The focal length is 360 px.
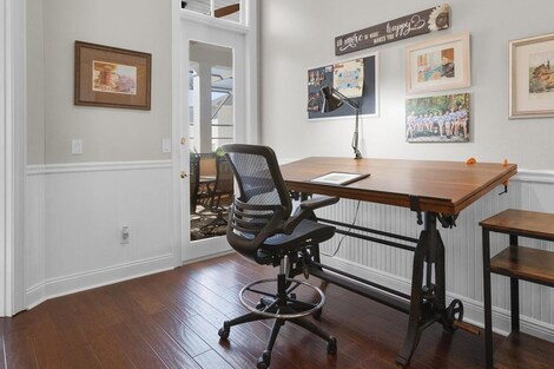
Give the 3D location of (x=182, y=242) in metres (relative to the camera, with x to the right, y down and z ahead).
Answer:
(-0.90, 0.53, 3.44)

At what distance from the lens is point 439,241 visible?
213 cm

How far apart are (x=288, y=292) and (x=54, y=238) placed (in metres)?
1.80

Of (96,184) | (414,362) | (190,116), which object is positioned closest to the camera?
(414,362)

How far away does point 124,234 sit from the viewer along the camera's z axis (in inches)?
121

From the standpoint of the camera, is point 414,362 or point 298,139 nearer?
point 414,362

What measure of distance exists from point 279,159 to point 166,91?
128 centimetres

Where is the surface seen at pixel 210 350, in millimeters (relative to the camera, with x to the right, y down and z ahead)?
(-370, 907, 2062)

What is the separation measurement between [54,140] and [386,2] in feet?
8.86

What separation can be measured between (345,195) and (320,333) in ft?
2.49

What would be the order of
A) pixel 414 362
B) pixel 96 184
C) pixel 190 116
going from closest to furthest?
pixel 414 362 < pixel 96 184 < pixel 190 116

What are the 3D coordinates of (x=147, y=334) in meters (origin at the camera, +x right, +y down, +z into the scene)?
(-0.78, 0.89, 2.23)

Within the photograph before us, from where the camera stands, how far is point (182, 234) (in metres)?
3.43

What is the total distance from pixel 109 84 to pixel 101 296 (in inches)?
65.6

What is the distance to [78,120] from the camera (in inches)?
109

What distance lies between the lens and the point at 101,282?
9.79 ft

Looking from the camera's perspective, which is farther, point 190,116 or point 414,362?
point 190,116

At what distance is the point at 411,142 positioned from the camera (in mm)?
2611

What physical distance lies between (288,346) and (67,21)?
2759 millimetres

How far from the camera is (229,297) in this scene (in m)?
2.74

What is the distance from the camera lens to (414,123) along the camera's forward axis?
8.47ft

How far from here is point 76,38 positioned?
2702 mm
